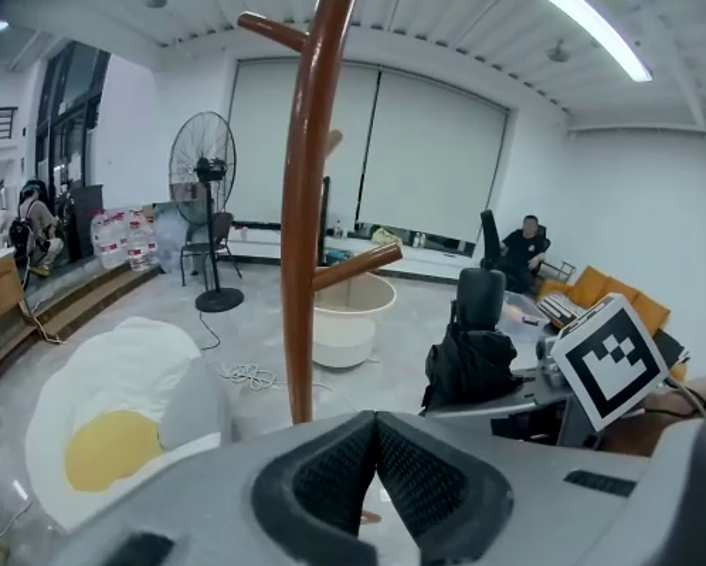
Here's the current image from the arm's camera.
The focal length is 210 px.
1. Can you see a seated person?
yep
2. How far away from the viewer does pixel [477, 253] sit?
approx. 113.2in
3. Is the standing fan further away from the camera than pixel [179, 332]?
yep
